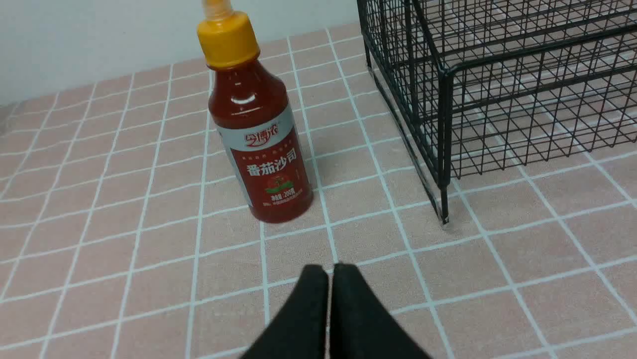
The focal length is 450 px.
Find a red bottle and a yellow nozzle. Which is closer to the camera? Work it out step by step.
Red bottle: at (249, 103), depth ~ 26.3 cm
Yellow nozzle: at (224, 31), depth ~ 23.9 cm
Depths: 23.9 < 26.3
Closer to the camera: yellow nozzle
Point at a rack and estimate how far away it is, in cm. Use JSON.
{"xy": [505, 75], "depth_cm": 41.6}
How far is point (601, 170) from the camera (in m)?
0.314
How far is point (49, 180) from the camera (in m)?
0.423
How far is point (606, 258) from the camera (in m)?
0.264
